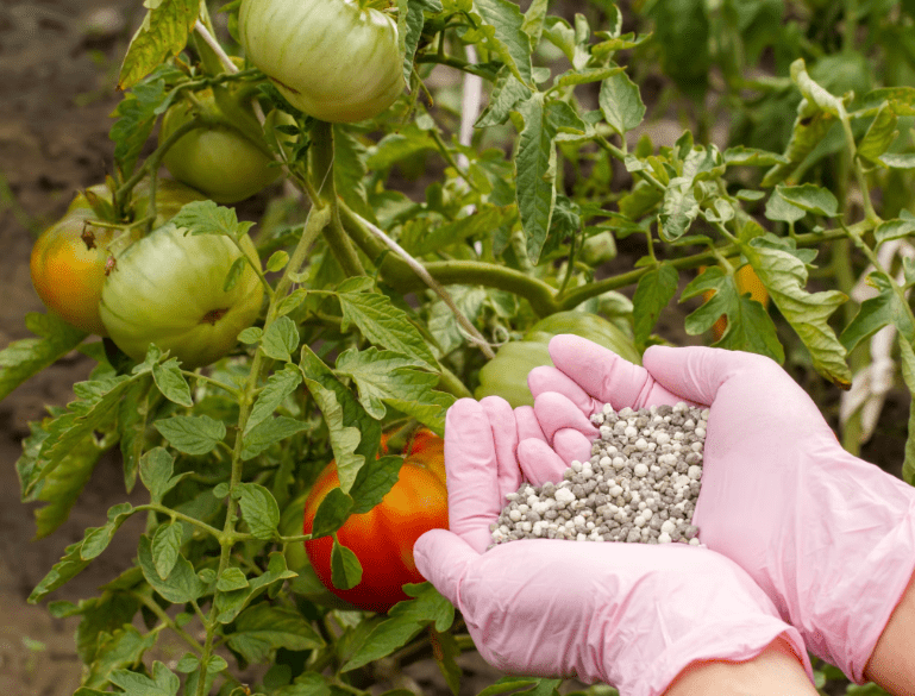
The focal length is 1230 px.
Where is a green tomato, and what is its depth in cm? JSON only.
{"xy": [180, 296], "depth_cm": 58.9}
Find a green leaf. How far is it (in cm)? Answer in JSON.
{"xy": [536, 174], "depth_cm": 58.3}
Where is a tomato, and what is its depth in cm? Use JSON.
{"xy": [386, 526], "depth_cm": 63.9}
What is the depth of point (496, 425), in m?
0.631
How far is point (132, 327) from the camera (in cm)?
59.4
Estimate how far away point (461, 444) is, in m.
0.608
